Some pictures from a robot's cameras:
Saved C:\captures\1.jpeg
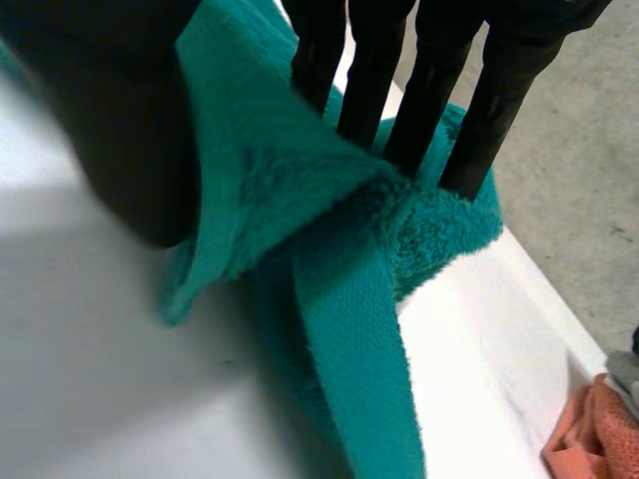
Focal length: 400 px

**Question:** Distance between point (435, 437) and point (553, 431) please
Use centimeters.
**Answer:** Around 14.2 cm, point to point.

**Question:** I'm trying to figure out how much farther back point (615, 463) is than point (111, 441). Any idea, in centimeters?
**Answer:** The gap is 12.2 cm.

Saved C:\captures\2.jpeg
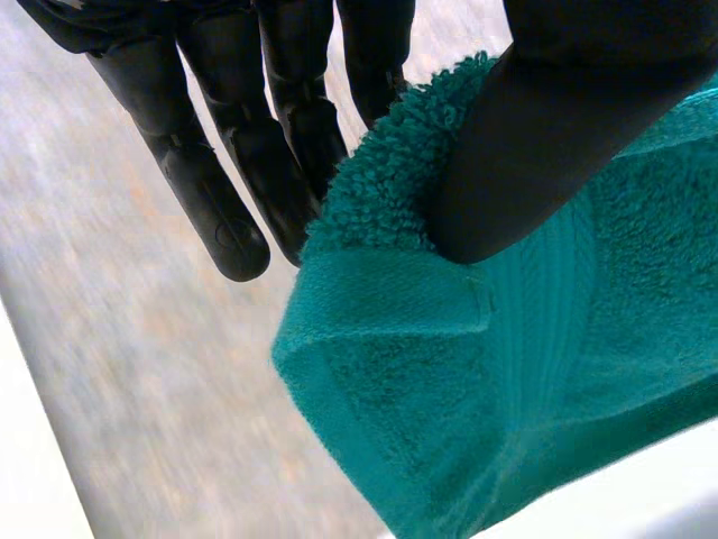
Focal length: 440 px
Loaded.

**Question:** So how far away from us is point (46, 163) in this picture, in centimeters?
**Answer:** About 63.4 cm from the camera.

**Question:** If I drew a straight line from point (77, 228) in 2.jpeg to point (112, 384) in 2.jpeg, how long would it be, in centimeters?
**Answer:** approx 22.7 cm

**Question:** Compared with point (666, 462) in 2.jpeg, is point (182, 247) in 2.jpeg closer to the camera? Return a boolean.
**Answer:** False

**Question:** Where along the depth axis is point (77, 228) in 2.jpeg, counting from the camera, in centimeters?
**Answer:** Around 62.5 cm.

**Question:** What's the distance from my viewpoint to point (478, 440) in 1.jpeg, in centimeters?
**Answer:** Somewhere near 19.5 cm.

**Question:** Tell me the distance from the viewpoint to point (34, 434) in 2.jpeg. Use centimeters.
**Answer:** Roughly 57.1 cm from the viewpoint.

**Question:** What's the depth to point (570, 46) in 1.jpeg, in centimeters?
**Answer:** Estimated at 50.7 cm.

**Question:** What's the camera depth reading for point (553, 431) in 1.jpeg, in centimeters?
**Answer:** That's 25.8 cm.

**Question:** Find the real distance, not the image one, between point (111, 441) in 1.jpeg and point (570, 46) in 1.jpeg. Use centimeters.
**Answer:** Somewhere around 63.6 cm.

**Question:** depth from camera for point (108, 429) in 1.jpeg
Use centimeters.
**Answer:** Maybe 9.5 cm.

